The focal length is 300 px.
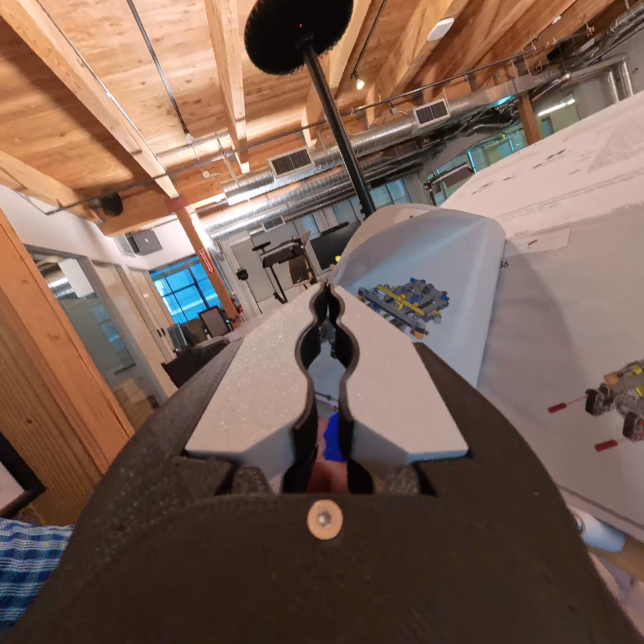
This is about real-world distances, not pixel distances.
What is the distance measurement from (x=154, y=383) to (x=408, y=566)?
5.143 m

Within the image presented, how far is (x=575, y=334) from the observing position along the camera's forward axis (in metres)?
0.198

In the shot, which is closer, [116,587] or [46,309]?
[116,587]

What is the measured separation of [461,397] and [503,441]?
0.013 meters

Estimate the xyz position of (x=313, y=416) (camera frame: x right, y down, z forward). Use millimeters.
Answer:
(-2, 24, 77)

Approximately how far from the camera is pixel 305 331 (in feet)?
0.326

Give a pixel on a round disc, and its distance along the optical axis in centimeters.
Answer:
(298, 20), 96.8 centimeters

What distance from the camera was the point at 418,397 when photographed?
7.6 centimetres

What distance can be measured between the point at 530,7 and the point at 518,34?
317mm

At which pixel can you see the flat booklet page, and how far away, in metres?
(588, 343), 0.190 metres

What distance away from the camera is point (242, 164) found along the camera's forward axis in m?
4.848

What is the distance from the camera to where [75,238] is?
156.37 inches

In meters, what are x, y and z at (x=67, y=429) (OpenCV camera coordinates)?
(-0.572, 0.241, 0.691)

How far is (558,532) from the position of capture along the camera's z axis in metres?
0.052

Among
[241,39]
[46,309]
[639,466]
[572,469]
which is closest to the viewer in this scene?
[639,466]

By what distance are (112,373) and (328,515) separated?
477.0 cm

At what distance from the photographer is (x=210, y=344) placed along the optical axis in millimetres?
1373

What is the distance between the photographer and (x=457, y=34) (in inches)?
170.70
